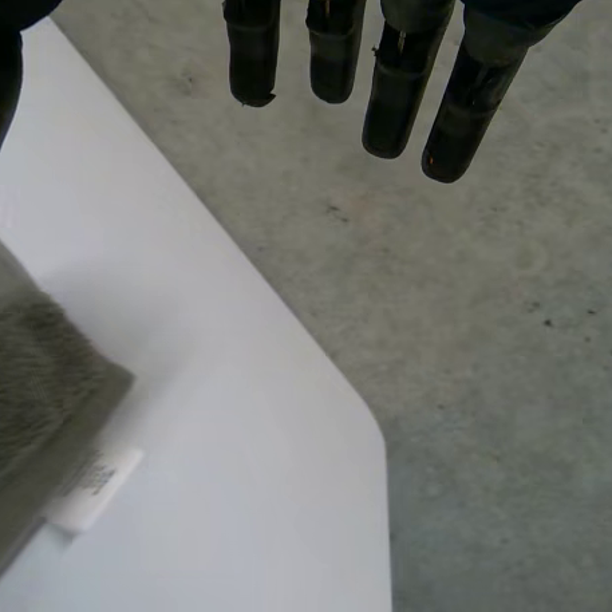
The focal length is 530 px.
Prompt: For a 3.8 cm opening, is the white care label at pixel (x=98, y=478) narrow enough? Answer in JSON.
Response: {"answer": true}

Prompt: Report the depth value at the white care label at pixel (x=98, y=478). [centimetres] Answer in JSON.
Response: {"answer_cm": 25.0}

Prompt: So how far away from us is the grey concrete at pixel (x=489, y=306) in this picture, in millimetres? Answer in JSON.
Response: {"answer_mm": 551}

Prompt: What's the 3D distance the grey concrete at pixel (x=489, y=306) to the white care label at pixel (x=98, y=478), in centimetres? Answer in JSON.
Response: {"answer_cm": 45.6}

